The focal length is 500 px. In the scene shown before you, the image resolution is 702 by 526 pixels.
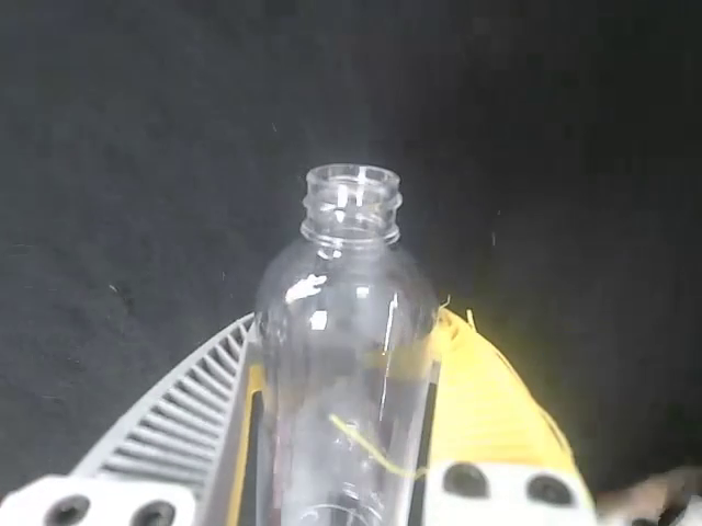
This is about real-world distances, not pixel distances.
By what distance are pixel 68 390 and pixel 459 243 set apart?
18.4 centimetres

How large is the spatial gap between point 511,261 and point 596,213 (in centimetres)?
3.2

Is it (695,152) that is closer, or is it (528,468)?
(528,468)

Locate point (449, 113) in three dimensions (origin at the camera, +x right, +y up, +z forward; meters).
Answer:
(0.038, 0.049, 0.171)

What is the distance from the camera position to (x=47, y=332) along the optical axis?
221mm

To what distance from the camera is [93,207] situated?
201 mm

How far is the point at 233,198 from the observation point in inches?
7.53

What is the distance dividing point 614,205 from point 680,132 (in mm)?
30

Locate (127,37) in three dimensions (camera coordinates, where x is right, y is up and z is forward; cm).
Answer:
(-7.6, 7.9, 18.1)

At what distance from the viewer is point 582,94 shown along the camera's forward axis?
163mm

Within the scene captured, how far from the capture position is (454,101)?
0.169 m

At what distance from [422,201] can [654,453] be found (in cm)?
13.1

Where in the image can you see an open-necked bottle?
(346, 374)

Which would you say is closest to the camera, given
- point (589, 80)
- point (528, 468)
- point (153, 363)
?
point (528, 468)

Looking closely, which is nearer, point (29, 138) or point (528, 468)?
point (528, 468)

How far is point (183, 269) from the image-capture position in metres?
0.202

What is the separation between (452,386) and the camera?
0.105 metres

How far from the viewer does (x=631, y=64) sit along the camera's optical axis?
158mm
